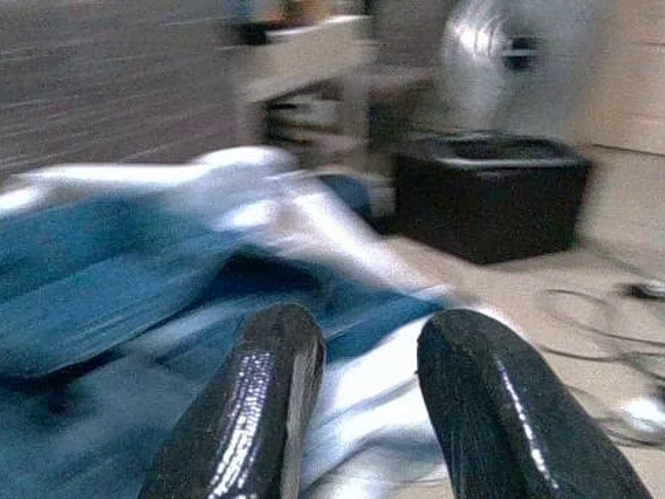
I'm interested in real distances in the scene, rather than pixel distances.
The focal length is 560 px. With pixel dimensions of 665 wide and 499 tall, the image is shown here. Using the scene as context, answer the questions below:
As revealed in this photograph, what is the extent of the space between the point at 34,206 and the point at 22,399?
0.199 m

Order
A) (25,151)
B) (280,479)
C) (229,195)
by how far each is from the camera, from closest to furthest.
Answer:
(280,479) < (229,195) < (25,151)

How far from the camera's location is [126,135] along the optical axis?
0.572 meters

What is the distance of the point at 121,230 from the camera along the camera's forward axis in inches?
14.43

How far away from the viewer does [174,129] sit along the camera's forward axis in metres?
0.586

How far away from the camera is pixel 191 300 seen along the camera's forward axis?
0.847 feet

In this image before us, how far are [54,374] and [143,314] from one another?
0.044 meters

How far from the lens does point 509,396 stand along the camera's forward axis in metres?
0.068

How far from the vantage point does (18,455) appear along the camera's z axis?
196 mm

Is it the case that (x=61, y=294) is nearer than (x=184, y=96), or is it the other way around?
(x=61, y=294)

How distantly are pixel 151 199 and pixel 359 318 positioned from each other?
0.640ft

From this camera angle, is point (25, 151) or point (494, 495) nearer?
point (494, 495)

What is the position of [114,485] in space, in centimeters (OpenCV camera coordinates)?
(-7.8, 8.4, 19.5)

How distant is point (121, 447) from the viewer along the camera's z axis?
0.665 ft

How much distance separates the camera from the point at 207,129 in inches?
23.45

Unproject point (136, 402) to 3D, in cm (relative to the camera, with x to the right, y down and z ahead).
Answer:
(-7.5, 5.9, 21.3)

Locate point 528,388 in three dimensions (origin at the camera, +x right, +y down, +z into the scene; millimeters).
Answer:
(24, 17, 69)

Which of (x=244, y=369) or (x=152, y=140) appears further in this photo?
(x=152, y=140)

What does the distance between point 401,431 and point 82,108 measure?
47.3 centimetres

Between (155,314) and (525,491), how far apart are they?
21.8cm

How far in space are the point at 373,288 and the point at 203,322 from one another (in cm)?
10.6

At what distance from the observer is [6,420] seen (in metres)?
0.209

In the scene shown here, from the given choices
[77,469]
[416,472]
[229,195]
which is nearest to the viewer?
[77,469]
